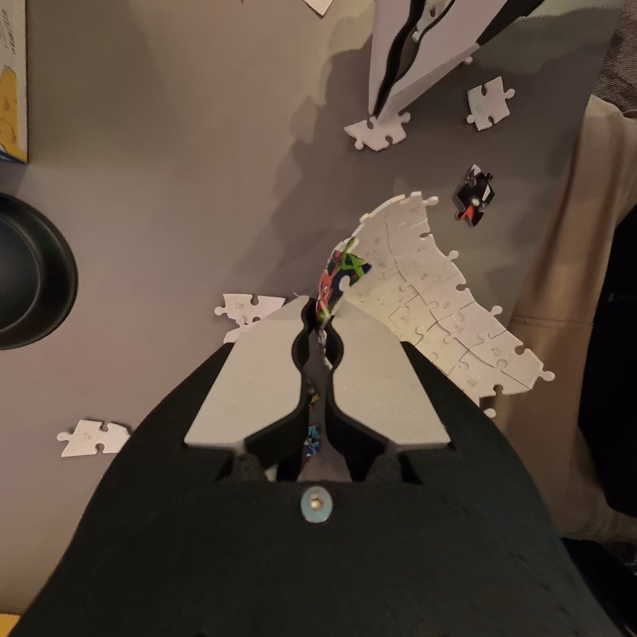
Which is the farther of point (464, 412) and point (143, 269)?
point (143, 269)

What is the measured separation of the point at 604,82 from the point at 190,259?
1.60 m

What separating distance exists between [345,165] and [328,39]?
0.244ft

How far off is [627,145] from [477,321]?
235mm

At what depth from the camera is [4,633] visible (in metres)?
0.17

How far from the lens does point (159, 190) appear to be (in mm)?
164

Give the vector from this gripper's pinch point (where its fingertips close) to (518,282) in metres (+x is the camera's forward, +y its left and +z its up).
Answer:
(0.073, -0.161, 0.019)

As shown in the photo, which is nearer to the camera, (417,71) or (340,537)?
(340,537)

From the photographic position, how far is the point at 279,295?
0.18 metres

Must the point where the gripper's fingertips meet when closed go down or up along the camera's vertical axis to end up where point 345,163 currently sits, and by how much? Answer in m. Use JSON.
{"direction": "up", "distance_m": 0.095}

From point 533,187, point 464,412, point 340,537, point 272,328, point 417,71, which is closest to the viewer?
point 340,537

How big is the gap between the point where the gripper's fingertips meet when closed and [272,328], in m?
0.05

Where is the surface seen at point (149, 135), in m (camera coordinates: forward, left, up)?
(0.160, 0.101, 0.110)

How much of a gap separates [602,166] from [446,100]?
163mm

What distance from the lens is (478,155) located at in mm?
196

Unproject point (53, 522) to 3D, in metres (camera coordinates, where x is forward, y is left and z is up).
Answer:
(0.179, 0.178, -0.136)

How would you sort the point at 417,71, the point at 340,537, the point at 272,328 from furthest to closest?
the point at 417,71
the point at 272,328
the point at 340,537

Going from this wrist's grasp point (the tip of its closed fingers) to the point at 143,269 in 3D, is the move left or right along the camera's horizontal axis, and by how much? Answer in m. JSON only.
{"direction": "left", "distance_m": 0.111}

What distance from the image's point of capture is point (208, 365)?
0.277 ft

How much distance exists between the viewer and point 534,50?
192 millimetres

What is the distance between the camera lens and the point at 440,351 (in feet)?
0.58

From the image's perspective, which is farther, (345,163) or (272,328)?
(345,163)

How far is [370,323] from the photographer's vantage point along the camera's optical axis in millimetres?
104

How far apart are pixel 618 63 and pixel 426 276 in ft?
5.16

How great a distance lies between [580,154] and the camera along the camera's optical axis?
228 millimetres

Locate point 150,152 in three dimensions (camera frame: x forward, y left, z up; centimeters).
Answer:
(16.1, 10.1, 10.0)

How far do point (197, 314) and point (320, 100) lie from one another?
0.529ft
